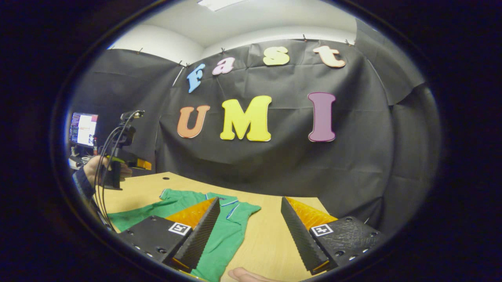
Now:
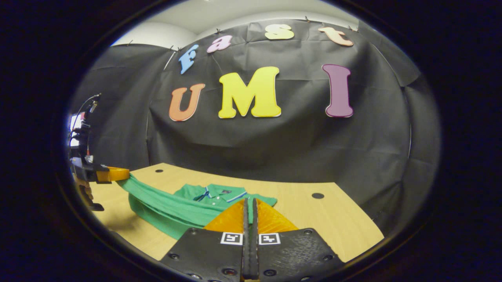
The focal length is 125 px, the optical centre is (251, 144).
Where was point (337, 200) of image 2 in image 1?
hidden
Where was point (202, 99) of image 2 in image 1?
[207, 120]
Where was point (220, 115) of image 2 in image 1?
[222, 136]
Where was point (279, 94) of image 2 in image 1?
[270, 121]
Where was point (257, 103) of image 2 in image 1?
[252, 129]
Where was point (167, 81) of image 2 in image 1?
[176, 97]
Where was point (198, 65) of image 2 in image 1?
[204, 86]
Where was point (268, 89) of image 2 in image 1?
[261, 117]
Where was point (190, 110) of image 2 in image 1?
[196, 129]
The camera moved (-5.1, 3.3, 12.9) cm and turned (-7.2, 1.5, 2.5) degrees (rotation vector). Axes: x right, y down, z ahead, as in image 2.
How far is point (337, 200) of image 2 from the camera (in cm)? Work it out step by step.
In image 1: hidden, so can't triangulate
Estimated depth ≈ 35.8 cm
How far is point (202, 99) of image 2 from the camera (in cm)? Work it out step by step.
In image 1: (207, 120)
Lens distortion: too large to triangulate
Estimated depth ≈ 69.9 cm
